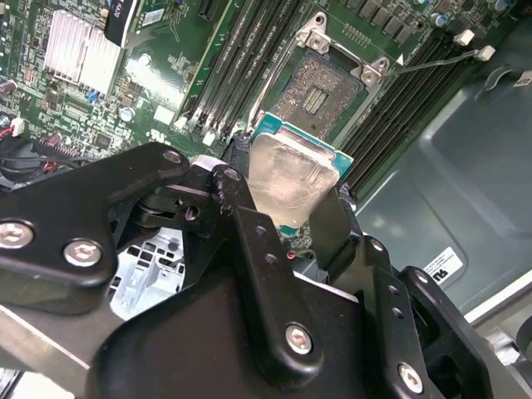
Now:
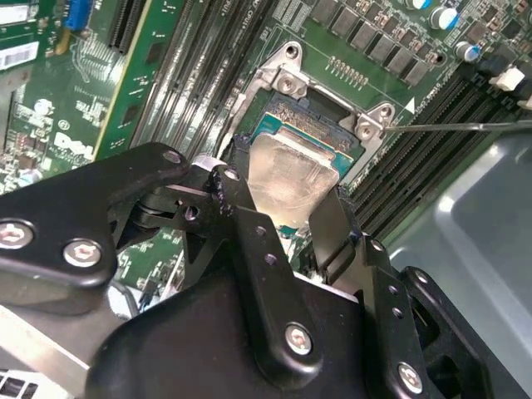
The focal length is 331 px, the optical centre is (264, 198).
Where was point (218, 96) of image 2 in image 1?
[267, 52]
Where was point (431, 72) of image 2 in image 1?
[414, 35]
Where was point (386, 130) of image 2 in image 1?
[383, 77]
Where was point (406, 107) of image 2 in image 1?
[397, 61]
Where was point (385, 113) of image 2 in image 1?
[382, 65]
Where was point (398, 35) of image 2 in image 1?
[391, 8]
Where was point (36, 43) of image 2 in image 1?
[163, 10]
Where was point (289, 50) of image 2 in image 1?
[318, 19]
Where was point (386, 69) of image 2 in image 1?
[383, 32]
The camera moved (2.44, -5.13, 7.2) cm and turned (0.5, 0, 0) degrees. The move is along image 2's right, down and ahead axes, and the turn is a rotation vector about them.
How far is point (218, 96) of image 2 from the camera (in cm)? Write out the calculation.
Match in image 1: (267, 52)
Lens distortion: small
Without the rotation = (267, 52) rotated by (-0.5, 0, 0) degrees = (267, 55)
Shift in x = 267 - 218 = 49 px
Pixels from centre = 267 - 264 = 3 px
Depth = (focal length * move right - pixels from centre * move ahead) / shift = (331 * 2.44 - 3 * 7.2) / 49 = (807.64 - 21.6) / 49 = 786.04 / 49 = 16.0 cm
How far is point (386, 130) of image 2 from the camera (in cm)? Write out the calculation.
Match in image 1: (383, 77)
Lens distortion: small
Without the rotation = (383, 77) rotated by (-0.5, 0, 0) degrees = (383, 80)
Shift in y = 80 - 130 = -50 px
Pixels from centre = 80 - 198 = -118 px
Depth = (focal length * move down - pixels from centre * move ahead) / shift = (331 * (-5.13) - (-118) * 7.2) / (-50) = (-1698.03 - (-849.6)) / (-50) = -848.43 / (-50) = 17.0 cm
